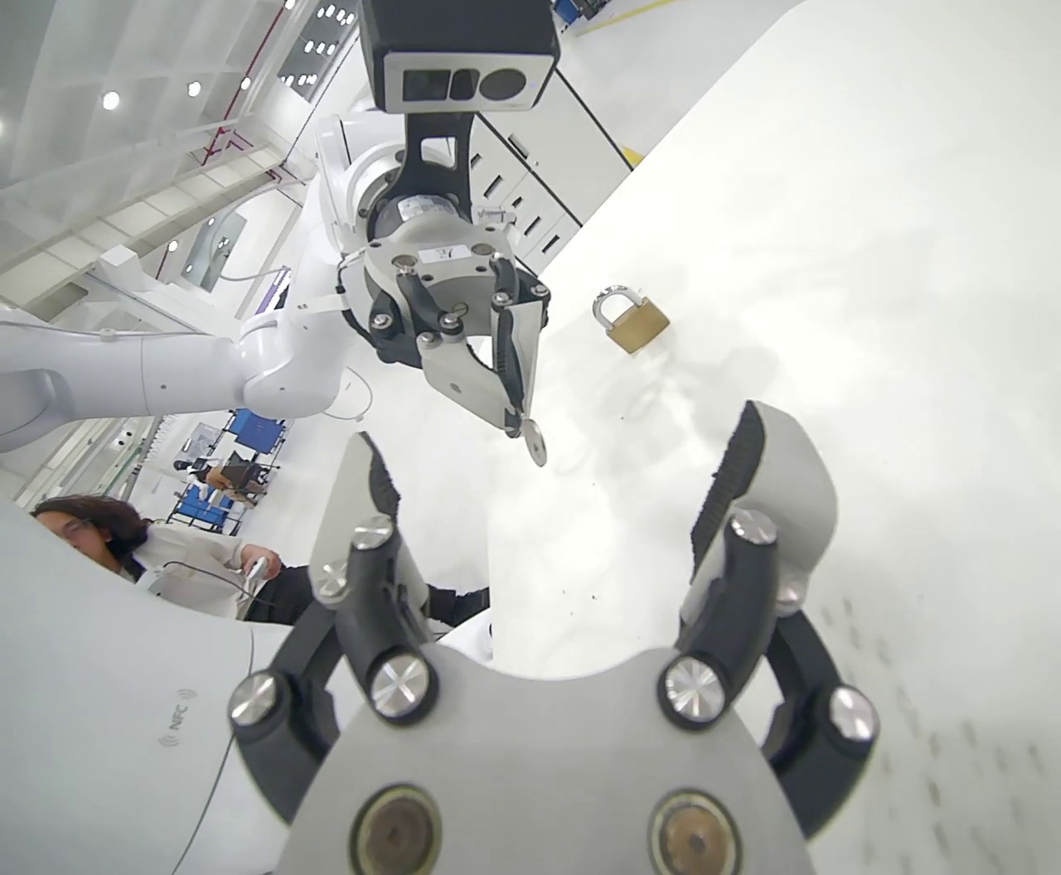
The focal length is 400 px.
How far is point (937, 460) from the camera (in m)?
0.16
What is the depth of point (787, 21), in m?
0.42
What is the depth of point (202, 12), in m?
3.71
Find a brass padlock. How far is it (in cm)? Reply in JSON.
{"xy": [639, 323], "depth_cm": 33.6}
